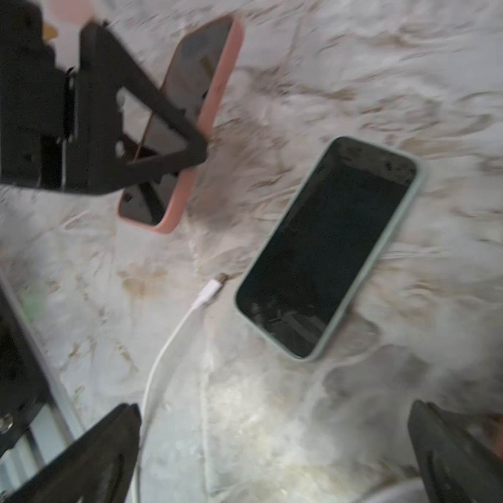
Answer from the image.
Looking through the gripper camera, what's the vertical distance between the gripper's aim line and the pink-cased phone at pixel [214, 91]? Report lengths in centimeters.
Up: 9.3 cm
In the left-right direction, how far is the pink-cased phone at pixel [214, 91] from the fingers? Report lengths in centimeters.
Left: 4.3 cm
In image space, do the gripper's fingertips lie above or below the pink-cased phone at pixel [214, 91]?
Below
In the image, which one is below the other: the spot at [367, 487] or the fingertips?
The spot at [367, 487]
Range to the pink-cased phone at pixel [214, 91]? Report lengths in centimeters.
18.6 cm
